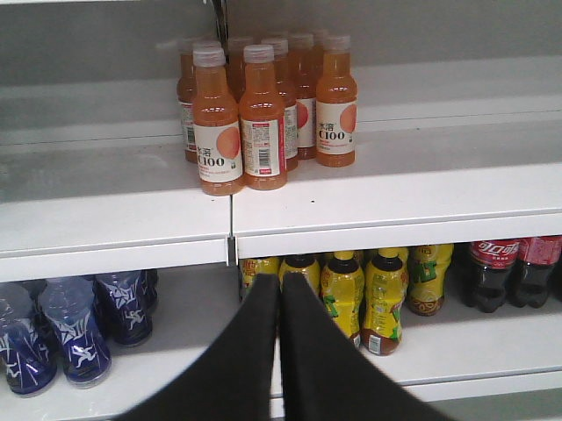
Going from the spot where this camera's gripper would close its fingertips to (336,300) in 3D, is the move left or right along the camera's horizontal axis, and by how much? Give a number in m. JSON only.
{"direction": "right", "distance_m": 0.087}

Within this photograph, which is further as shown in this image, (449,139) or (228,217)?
(449,139)

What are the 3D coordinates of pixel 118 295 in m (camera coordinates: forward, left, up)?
(0.718, 0.265, -0.161)

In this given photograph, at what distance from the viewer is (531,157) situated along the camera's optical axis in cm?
70.7

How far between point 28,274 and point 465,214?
53.4 centimetres

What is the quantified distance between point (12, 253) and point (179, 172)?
26.6 centimetres

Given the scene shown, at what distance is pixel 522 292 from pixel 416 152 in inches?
12.94

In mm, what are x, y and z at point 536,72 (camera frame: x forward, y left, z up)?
(831, -486, 238)

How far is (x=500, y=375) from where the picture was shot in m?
0.69

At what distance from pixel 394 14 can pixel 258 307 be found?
0.78 metres

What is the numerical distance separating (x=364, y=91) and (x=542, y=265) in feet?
1.44

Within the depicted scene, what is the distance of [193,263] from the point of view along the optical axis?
522 millimetres

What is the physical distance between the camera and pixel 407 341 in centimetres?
75.3

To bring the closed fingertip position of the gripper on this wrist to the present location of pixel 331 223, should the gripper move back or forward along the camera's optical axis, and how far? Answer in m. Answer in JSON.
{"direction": "forward", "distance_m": 0.423}

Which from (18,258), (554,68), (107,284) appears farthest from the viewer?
(554,68)

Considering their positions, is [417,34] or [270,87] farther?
[417,34]

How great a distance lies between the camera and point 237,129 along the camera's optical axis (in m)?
0.59

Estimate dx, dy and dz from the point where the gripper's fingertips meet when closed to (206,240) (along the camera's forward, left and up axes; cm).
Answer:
(40.4, 8.9, -2.3)

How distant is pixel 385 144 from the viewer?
783 millimetres

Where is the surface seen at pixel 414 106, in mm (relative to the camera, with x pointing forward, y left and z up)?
(839, -258, 175)

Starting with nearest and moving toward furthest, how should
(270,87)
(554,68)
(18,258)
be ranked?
(18,258) → (270,87) → (554,68)

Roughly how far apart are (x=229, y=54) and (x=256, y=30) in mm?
165

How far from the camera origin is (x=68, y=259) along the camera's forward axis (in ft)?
1.67

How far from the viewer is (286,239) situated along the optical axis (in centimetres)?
53.3

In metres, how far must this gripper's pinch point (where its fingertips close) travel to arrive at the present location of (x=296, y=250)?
0.42

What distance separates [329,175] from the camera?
67.2 centimetres

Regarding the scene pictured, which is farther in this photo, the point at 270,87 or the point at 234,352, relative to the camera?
the point at 270,87
